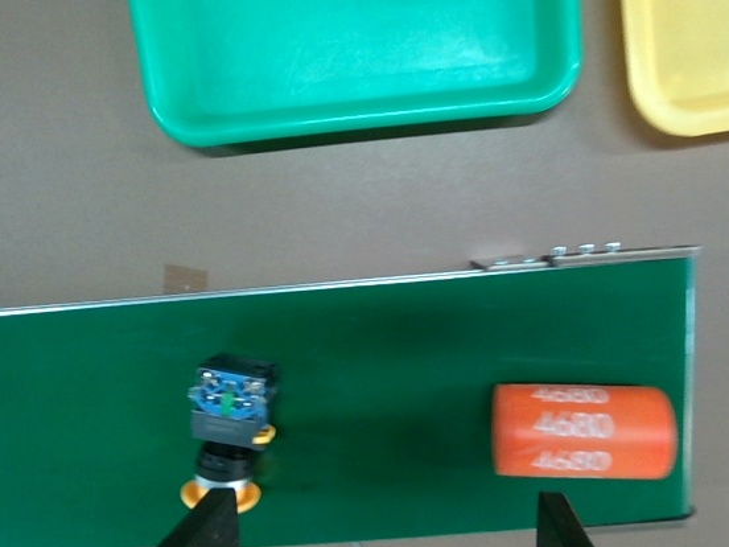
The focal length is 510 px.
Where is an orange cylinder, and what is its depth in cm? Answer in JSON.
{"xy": [552, 430], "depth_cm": 26.0}
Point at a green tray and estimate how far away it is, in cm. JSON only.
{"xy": [247, 69], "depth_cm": 31.4}
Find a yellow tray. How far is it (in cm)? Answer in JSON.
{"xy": [715, 65], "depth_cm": 30.9}
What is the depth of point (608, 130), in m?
0.317
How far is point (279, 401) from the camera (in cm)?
28.3
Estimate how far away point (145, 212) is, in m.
0.331
